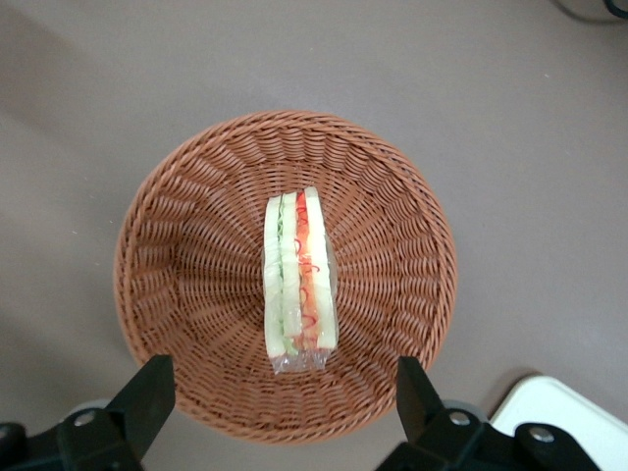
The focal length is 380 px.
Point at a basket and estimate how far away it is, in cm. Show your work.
Location: (147, 266)
Edges: (114, 277), (456, 277)
Span in the image = 456 - 114 = 342 px
Actual span ≈ 29.1 cm
Depth = focal length * actual span / span in the image = 380 * 29.1 / 342 = 32.3 cm
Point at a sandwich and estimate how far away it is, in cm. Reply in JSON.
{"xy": [299, 285], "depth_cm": 27.6}
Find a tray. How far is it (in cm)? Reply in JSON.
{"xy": [570, 413], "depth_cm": 41.3}
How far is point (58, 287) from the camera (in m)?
0.368
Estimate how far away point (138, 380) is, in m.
0.126
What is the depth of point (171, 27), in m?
0.347
